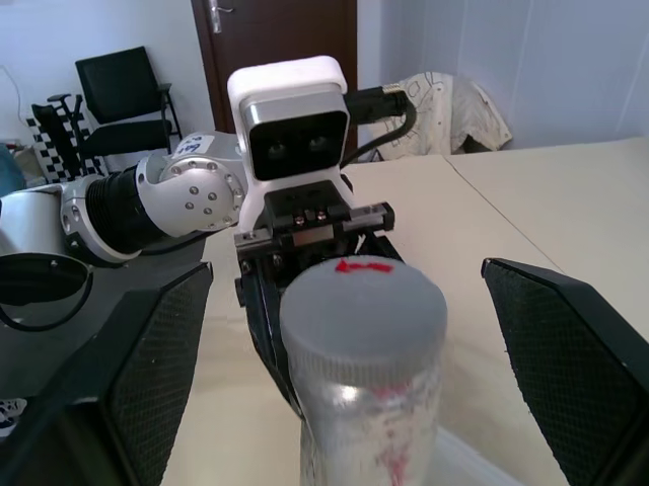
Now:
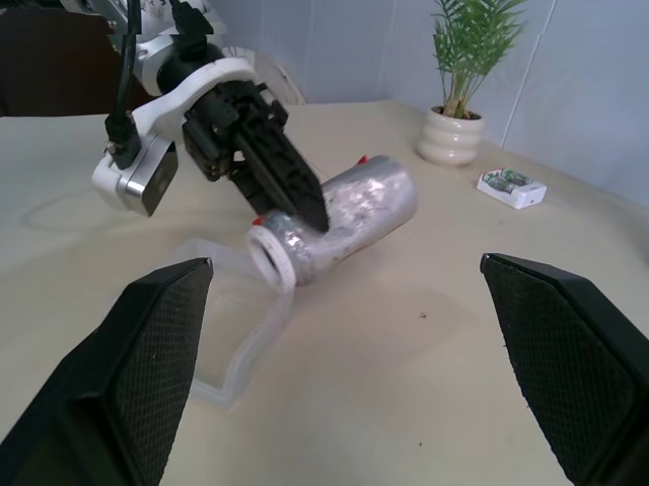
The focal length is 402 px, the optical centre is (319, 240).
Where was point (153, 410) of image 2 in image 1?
on the gripper
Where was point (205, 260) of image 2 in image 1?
on the gripper
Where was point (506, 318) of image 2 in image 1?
on the gripper
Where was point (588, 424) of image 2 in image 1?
on the gripper
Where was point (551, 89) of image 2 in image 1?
out of view
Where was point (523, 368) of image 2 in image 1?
on the gripper
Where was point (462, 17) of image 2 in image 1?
out of view
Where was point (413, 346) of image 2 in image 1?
out of view
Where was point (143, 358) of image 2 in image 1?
on the gripper
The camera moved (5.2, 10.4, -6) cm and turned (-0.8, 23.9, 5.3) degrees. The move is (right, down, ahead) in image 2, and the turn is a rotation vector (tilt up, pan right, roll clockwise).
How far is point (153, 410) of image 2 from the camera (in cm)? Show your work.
Same point in image 1: it moves with the camera, so can't triangulate
Depth by eye ≈ 6.7 cm
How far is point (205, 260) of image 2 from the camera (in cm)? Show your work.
Same point in image 1: it moves with the camera, so can't triangulate
Depth by eye ≈ 9.6 cm
